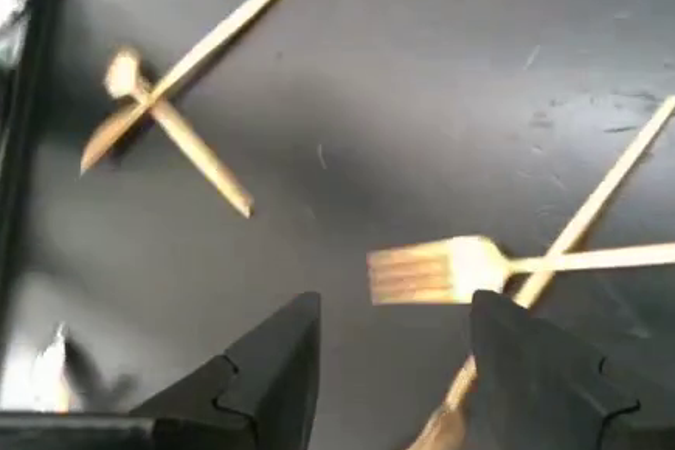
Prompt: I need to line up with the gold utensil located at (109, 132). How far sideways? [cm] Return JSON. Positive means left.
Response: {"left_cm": 18.9}

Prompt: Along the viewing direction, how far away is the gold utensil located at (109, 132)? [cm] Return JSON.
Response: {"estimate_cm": 37.2}

